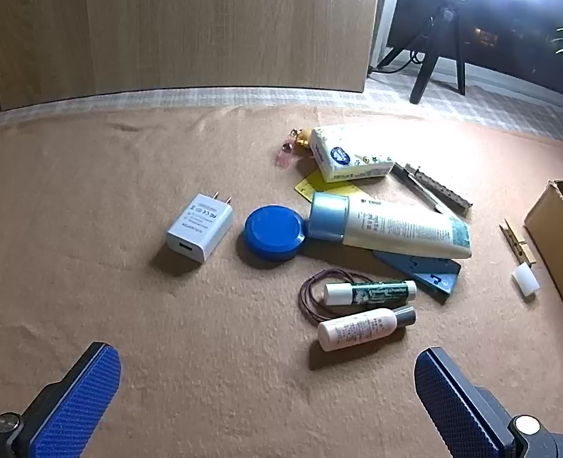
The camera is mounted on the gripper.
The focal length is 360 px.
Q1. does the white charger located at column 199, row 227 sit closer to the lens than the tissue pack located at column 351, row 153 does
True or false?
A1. true

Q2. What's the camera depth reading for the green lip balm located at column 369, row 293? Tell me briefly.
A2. Close to 0.251 m.

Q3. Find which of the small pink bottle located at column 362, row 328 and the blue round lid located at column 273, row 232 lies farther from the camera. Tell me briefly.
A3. Looks like the blue round lid.

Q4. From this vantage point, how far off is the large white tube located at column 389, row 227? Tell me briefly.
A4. 0.274 m or so.

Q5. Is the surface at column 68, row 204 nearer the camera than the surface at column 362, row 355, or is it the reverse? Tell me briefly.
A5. It looks like the surface at column 362, row 355 is nearer.

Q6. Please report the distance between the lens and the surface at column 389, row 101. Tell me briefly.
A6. The camera is 0.478 m from the surface at column 389, row 101.

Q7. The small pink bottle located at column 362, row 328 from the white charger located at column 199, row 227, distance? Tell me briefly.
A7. It comes to 0.139 m.

